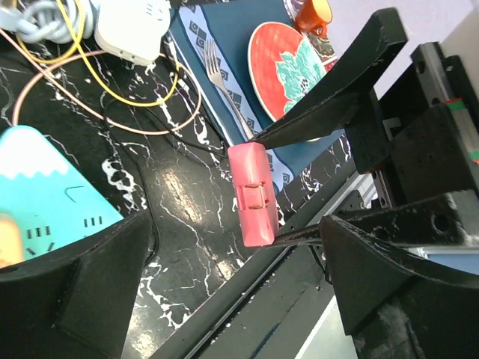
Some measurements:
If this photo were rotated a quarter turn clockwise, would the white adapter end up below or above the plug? above
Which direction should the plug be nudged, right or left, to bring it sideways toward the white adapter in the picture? left
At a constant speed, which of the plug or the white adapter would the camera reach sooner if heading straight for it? the plug
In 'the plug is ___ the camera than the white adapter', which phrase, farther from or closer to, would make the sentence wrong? farther from
